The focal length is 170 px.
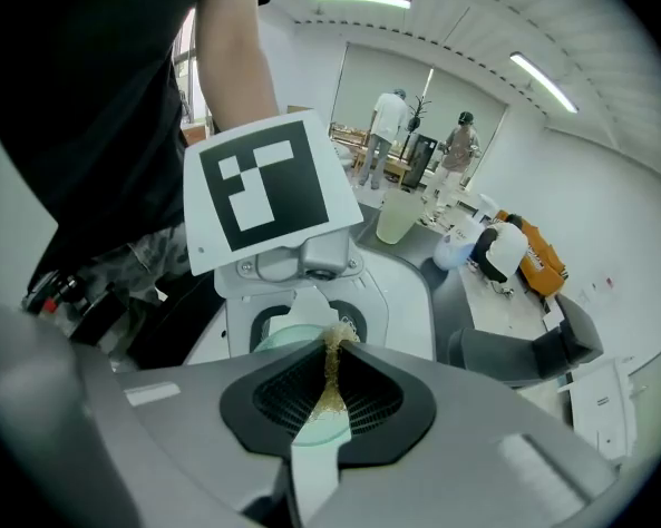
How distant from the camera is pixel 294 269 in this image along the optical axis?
0.115 m

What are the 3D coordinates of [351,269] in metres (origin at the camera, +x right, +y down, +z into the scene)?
(0.016, 0.004, 0.128)

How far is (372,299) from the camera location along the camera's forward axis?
0.132 m

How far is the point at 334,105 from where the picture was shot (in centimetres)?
272.0

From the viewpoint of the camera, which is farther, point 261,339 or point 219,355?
point 219,355

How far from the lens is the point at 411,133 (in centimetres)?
251.6

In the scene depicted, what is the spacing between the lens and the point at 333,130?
2.984 meters

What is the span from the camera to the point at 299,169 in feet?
0.294

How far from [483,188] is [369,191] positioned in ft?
9.698

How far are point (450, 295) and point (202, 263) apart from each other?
376 millimetres

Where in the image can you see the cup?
(269, 340)

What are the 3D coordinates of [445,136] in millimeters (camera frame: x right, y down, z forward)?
(2371, -2637, 2528)

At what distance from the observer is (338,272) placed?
0.106 m

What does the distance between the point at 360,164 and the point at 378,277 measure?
10.660 feet

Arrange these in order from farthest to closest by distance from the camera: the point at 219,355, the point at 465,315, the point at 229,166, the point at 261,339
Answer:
the point at 465,315
the point at 219,355
the point at 261,339
the point at 229,166

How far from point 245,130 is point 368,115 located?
13.184 ft

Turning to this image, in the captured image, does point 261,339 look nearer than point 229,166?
No

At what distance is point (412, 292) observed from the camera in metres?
0.293
